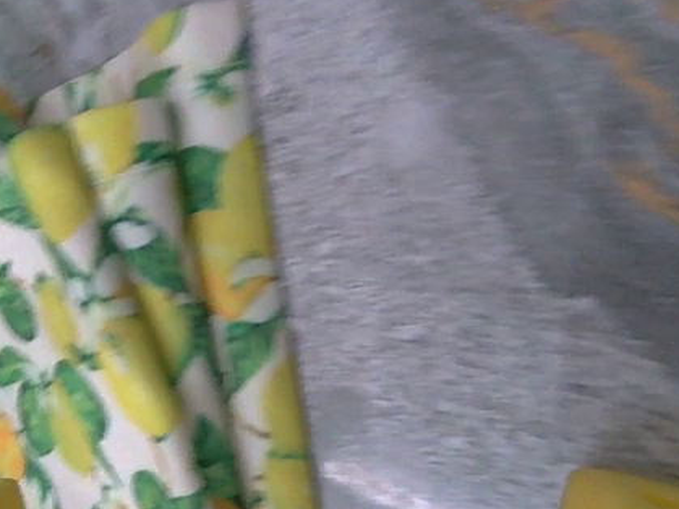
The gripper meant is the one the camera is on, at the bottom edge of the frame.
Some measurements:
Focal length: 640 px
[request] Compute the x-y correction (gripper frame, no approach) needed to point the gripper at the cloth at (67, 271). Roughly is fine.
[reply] Adjust 5 cm to the left and 1 cm up.
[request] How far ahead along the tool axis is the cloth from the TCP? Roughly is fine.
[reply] Around 5 cm forward.
